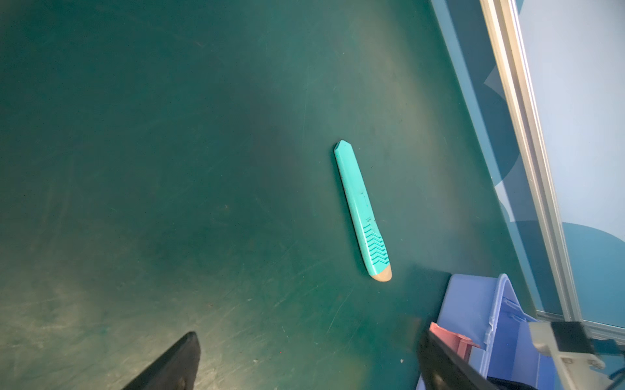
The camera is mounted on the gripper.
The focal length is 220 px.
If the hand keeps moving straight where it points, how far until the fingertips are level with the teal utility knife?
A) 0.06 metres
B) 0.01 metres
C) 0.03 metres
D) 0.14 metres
D) 0.14 metres
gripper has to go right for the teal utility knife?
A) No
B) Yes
B) Yes
